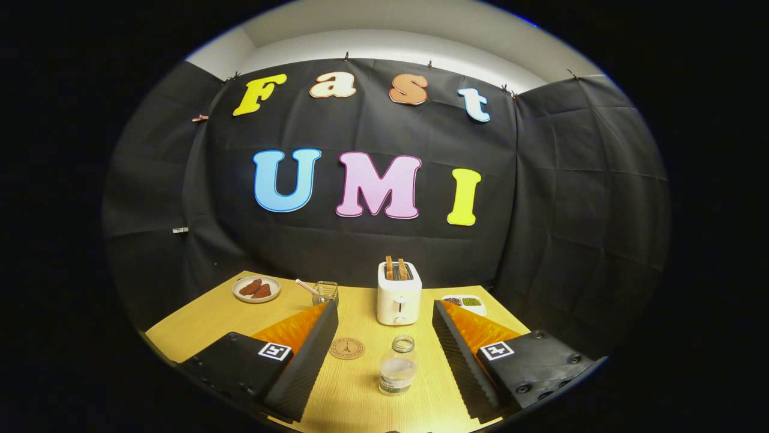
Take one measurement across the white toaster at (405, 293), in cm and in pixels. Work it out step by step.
Real span: about 11.4 cm
Endpoints: (377, 293), (421, 293)
Span in the image = 421 - 377 = 44 px
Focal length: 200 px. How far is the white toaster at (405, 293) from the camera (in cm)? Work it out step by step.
Distance = focal length * real span / span in the image = 200 * 11.4 / 44 = 51.8 cm
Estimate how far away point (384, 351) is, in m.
0.37
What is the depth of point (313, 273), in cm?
80.0
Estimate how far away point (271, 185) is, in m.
0.72
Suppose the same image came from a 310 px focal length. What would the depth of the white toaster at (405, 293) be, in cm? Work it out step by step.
Distance = focal length * real span / span in the image = 310 * 11.4 / 44 = 80.3 cm
